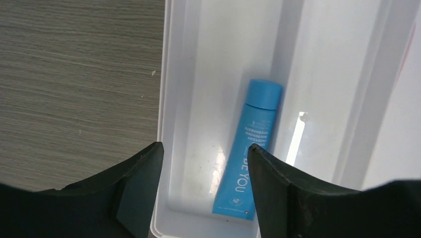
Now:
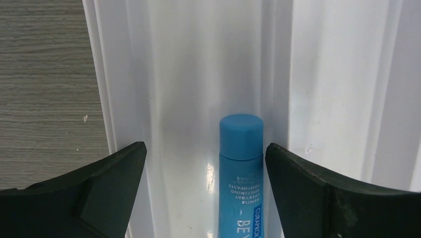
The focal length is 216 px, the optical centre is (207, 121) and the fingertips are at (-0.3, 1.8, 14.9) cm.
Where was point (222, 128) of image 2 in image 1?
[251, 83]
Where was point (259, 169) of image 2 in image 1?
[270, 120]
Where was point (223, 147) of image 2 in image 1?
[248, 96]
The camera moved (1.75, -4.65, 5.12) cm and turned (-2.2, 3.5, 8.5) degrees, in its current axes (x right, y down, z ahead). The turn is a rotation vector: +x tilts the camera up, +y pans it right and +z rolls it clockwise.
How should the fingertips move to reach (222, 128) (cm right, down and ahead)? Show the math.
Match in image 1: (251, 83)
Lens distortion: small
With the camera's turn undone = (251, 83) rotated by (2.2, -3.5, -8.5) degrees = (231, 70)
Parallax in y = 70 − 128 = -58 px
Pixels from centre = 70 − 121 = -51 px
Depth = (focal length × move down − pixels from centre × move ahead) / parallax = (216 × (-4.65) − (-51) × 5.12) / (-58) = (-1004.4 − (-261.12)) / (-58) = -743.28 / (-58) = 12.8 cm
Right of the camera = (x − centre x) × depth / focal length = (222 − 207) × 12.8 / 216 = 0.9 cm
Down from the camera = (y − centre y) × depth / focal length = (128 − 121) × 12.8 / 216 = 0.4 cm
From the fingertips = (right, down, depth) − fingertips = (0.9, 0.4, 12.8) − (-0.3, 1.8, 14.9) = (1.2, -1.4, -2.1) cm
If I closed now, would that point be between the fingertips? no
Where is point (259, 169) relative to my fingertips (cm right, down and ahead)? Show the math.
Match in image 1: (270, 120)
Lens distortion: small
With the camera's turn undone = (270, 120) rotated by (2.2, -3.5, -8.5) degrees = (255, 104)
Parallax in y = 104 − 169 = -65 px
Pixels from centre = 104 − 121 = -17 px
Depth = (focal length × move down − pixels from centre × move ahead) / parallax = (216 × (-4.65) − (-17) × 5.12) / (-65) = (-1004.4 − (-87.04)) / (-65) = -917.36 / (-65) = 14.1 cm
Right of the camera = (x − centre x) × depth / focal length = (259 − 207) × 14.1 / 216 = 3.4 cm
Down from the camera = (y − centre y) × depth / focal length = (169 − 121) × 14.1 / 216 = 3.1 cm
From the fingertips = (right, down, depth) − fingertips = (3.4, 3.1, 14.1) − (-0.3, 1.8, 14.9) = (3.7, 1.3, -0.8) cm
If I closed now, would that point be between the fingertips? maybe
